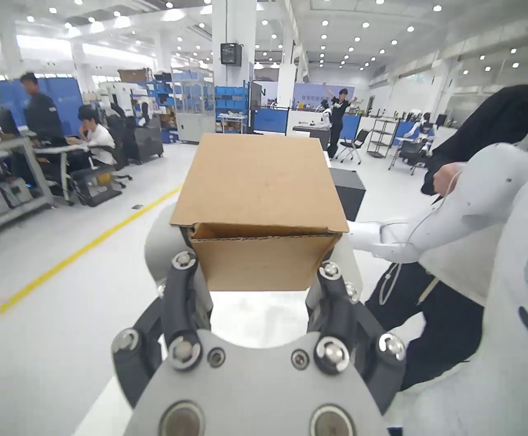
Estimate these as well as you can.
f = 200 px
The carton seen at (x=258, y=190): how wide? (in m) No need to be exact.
approximately 0.09m
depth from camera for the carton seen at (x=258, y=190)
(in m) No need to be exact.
approximately 0.11m
